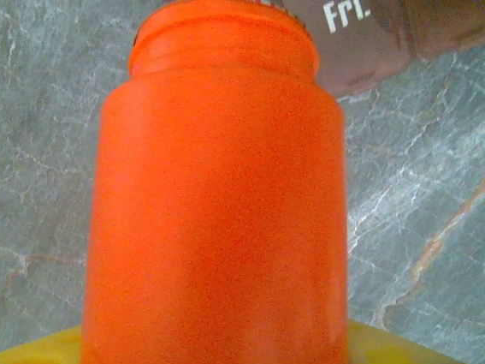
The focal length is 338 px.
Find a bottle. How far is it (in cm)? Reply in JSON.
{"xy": [211, 214], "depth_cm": 5.5}
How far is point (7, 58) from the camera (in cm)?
12.1
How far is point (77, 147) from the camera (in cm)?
13.1
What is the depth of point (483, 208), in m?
0.125
